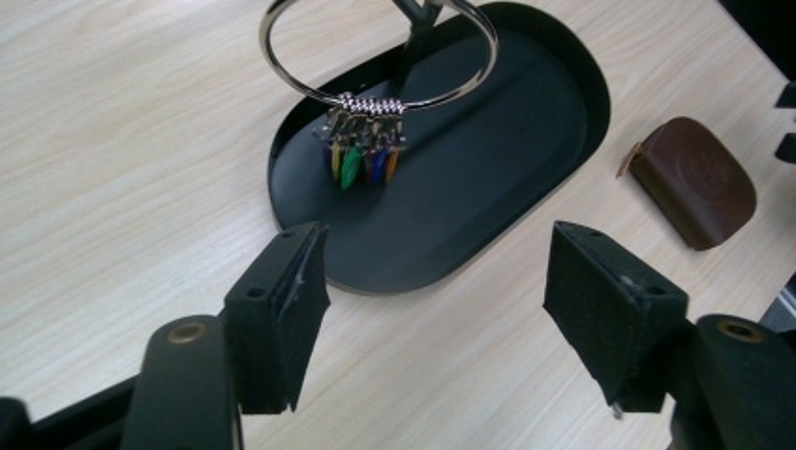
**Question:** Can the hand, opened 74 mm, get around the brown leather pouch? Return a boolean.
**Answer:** False

